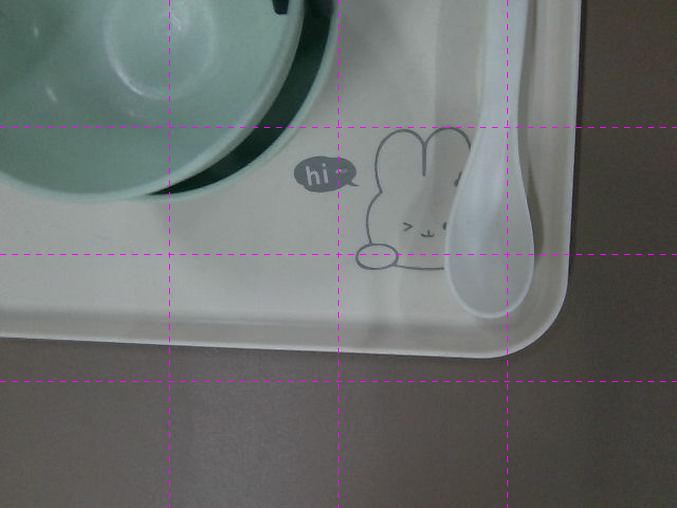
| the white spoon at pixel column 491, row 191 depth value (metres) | 0.204 |
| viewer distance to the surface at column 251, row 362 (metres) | 0.244 |
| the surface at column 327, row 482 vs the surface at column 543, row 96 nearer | surface at column 543, row 96 |
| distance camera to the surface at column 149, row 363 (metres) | 0.252 |
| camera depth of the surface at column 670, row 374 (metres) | 0.214 |
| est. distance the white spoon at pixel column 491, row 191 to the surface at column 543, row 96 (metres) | 0.045 |
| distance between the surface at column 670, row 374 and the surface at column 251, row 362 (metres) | 0.190 |
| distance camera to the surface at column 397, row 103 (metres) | 0.217 |
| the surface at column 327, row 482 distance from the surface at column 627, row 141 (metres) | 0.209 |
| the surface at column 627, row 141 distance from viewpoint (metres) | 0.206 |
